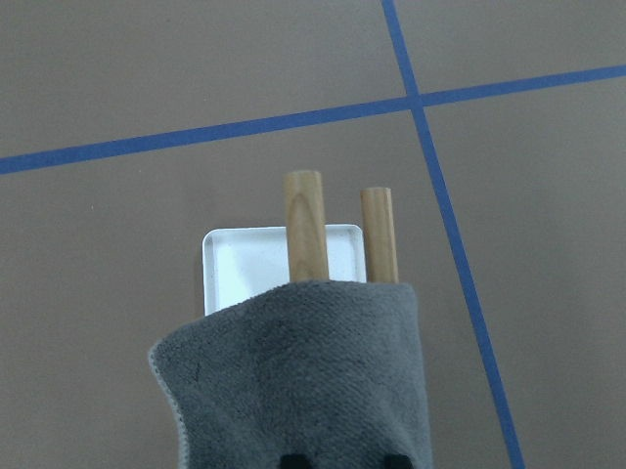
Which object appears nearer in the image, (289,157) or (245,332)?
(245,332)

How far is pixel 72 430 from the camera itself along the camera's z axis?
257mm

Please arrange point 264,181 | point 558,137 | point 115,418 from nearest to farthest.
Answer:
point 115,418 < point 264,181 < point 558,137

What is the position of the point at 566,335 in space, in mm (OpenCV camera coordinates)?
(191, 74, 342)

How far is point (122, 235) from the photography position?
0.914 ft

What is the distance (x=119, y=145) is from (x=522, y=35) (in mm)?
325

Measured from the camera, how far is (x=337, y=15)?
13.21 inches

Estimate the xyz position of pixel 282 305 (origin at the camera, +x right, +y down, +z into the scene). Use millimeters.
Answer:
(-11, 24, 159)

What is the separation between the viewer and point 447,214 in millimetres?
333

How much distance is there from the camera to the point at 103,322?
26.9cm

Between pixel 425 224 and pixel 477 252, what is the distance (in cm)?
4.5

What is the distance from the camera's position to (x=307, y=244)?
16.6 cm

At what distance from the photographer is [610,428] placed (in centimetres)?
34.0

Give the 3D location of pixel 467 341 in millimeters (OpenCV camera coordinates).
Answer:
(109, 74, 322)

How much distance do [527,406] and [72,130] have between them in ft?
1.178

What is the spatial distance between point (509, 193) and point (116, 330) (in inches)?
11.47

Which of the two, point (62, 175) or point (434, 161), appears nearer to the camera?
point (62, 175)

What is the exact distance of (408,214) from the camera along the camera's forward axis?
0.326 metres

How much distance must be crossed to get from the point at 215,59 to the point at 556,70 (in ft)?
0.907

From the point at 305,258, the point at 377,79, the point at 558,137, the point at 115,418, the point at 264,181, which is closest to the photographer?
the point at 305,258

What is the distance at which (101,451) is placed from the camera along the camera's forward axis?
0.259 metres

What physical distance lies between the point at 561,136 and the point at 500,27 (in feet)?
0.333

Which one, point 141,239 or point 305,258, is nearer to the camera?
point 305,258
